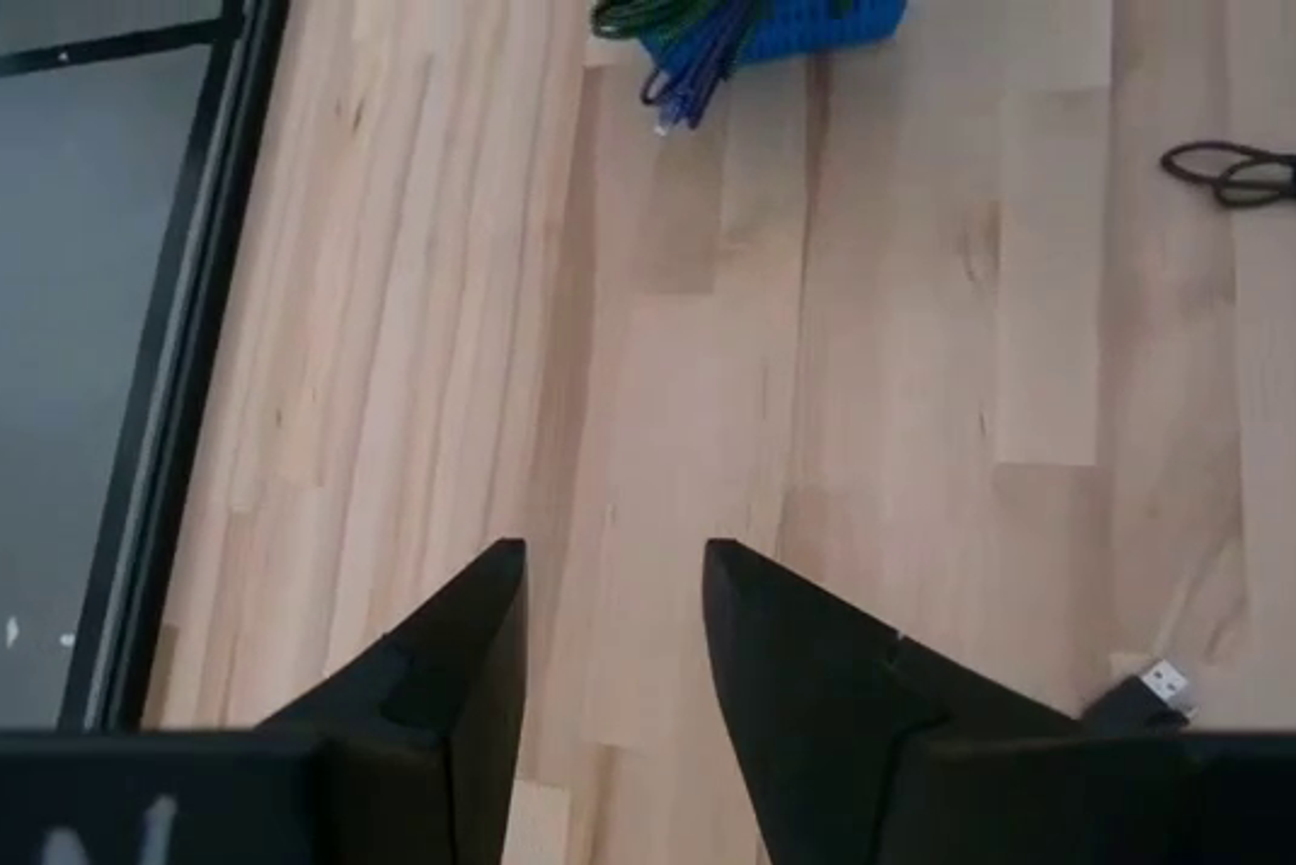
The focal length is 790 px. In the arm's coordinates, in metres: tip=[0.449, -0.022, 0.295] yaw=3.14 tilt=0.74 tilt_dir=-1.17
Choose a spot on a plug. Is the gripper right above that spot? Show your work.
Plug: at (1151, 694)
Going straight down, the gripper lands at: (784, 664)
Offset right in the picture ≈ 0.145 m
Offset up in the picture ≈ -0.016 m
Picture right, in the arm's axes = (cos(yaw), sin(yaw)) = (cos(3.14), sin(3.14)) = (-1.000, 0.002)
Picture up, in the arm's axes = (-sin(yaw), cos(yaw)) = (-0.002, -1.000)
Move = offset right × picture right + offset up × picture up = 0.145 × (-1.000, 0.002) + (-0.016) × (-0.002, -1.000) = (-0.145, 0.016) m
New position = tip + move = (0.449, -0.022) + (-0.145, 0.016) = (0.304, -0.006) m
Distance to move = √((-0.145)² + 0.016²) = 0.146 m
Lined up (within 0.02 m)? 0.146 ≥ 0.02, so no
